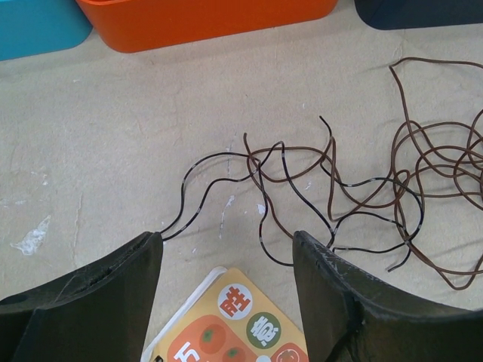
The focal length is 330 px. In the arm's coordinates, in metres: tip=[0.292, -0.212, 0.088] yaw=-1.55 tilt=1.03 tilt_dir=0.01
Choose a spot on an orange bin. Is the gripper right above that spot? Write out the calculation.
Orange bin: at (139, 26)
Going straight down, the gripper lands at: (229, 242)
Error right in the image ~ -0.060 m
Error up in the image ~ 0.138 m
Image right, in the arm's axes = (cos(yaw), sin(yaw)) = (cos(-1.55), sin(-1.55)) = (0.021, -1.000)
Image up, in the arm's axes = (-sin(yaw), cos(yaw)) = (1.000, 0.021)
Move = error right * image right + error up * image up = -0.060 * (0.021, -1.000) + 0.138 * (1.000, 0.021) = (0.137, 0.063) m
Goal = tip + move = (0.292, -0.212) + (0.137, 0.063) = (0.429, -0.149) m
Length of the move = sqrt(0.137**2 + 0.063**2) = 0.151 m
Lined up (within 0.02 m)? 0.151 >= 0.02, so no
